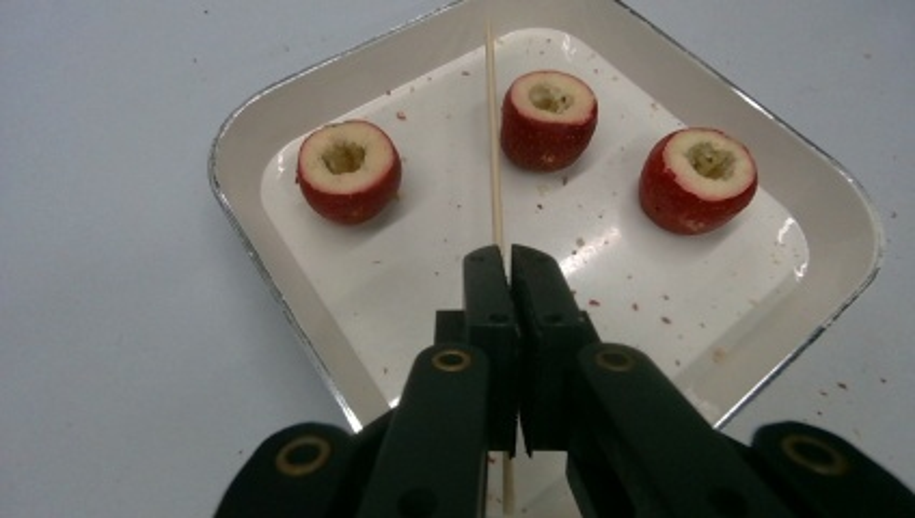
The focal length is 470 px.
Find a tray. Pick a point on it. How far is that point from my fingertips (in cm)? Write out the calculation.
Where the fingertips would meet: at (497, 290), depth: about 11.4 cm
Tray: at (721, 298), depth: about 13.3 cm
Forward = object depth - fingertip depth = 13.3 - 11.4 = 1.9 cm
Right of the fingertips: about 6.6 cm
Down from the fingertips: about 0.4 cm
Straight-line distance = sqrt(forward^2 + right^2 + down^2) = sqrt(1.9^2 + 6.6^2 + 0.4^2) = 6.9 cm
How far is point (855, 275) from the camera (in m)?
0.123
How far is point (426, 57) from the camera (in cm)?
16.8
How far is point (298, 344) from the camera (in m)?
0.128
